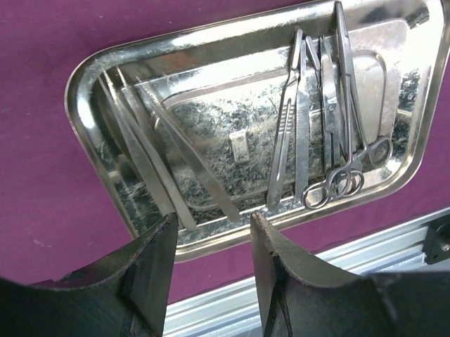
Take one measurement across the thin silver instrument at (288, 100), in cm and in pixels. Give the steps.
Actual span ≈ 13.8 cm
Opposite edges: (271, 210), (300, 29)
Apparent span = √((300 − 271)² + (210 − 29)²) = 183 px
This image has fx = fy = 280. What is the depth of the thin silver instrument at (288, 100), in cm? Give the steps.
Depth = focal length × actual span ÷ apparent span = 280 × 13.8 ÷ 183 = 21.1 cm
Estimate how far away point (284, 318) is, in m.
0.067
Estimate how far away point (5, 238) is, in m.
0.191
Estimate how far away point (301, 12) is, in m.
0.160
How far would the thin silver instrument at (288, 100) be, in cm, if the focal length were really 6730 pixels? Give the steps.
Depth = focal length × actual span ÷ apparent span = 6730 × 13.8 ÷ 183 = 507.5 cm
